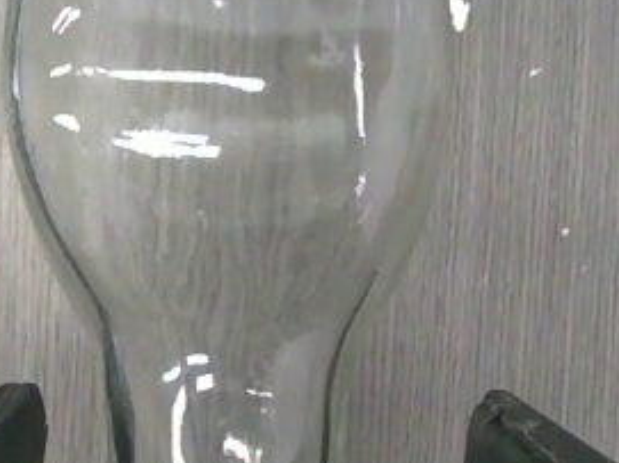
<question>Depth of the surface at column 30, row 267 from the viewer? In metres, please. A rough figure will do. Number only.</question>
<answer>0.26</answer>
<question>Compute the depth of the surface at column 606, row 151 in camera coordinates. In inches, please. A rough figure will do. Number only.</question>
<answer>11</answer>
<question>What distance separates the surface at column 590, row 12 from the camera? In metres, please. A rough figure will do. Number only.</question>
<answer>0.28</answer>
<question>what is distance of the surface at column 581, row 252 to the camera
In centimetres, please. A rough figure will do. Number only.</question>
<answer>28</answer>
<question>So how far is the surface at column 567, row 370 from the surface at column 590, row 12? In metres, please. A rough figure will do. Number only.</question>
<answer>0.10</answer>
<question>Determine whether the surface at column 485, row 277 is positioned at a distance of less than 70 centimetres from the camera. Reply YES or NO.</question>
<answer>YES</answer>
